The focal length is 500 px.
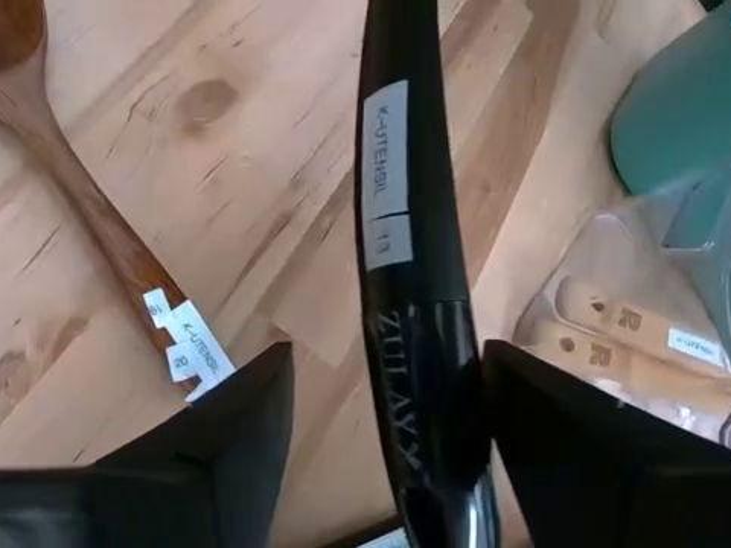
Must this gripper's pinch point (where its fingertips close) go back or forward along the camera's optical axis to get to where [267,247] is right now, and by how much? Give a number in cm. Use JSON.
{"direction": "forward", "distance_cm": 9.5}

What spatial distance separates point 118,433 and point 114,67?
0.137m

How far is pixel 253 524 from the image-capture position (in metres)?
0.074

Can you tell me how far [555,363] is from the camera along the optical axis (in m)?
0.256

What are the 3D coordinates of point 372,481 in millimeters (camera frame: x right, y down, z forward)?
(3, 87, 206)

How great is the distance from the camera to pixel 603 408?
73 millimetres

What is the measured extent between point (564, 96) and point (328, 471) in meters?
0.282

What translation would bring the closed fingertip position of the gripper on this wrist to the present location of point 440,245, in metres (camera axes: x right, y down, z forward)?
(0.007, -0.024, -0.020)

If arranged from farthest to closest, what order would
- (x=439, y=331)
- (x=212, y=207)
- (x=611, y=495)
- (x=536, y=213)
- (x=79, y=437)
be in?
(x=536, y=213)
(x=212, y=207)
(x=79, y=437)
(x=439, y=331)
(x=611, y=495)

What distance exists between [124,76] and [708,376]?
0.307 metres

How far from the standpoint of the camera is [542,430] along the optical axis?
0.080 m

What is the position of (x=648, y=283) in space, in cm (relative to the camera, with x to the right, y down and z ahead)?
(17.9, 0.6, 31.8)

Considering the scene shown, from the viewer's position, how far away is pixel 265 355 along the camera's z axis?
3.79 inches

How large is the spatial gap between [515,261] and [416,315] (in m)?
0.204

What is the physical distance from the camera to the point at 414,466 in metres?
0.087

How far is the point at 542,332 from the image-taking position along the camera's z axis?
0.864ft

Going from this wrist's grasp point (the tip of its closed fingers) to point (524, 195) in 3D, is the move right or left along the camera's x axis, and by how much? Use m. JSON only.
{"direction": "right", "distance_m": 0.086}

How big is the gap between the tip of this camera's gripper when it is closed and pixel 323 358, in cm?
10.2

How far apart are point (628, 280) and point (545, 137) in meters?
0.106

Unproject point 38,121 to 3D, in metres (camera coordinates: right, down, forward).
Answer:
(-0.108, -0.051, 0.158)

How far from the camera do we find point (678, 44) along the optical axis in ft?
1.074

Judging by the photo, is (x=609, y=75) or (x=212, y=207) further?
(x=609, y=75)

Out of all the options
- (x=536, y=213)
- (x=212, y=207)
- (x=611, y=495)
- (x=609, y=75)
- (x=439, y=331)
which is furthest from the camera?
(x=609, y=75)

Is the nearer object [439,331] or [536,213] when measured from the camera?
[439,331]

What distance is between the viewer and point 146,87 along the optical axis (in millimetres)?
192

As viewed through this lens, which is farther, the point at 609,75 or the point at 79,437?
the point at 609,75

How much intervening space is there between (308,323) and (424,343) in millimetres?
124
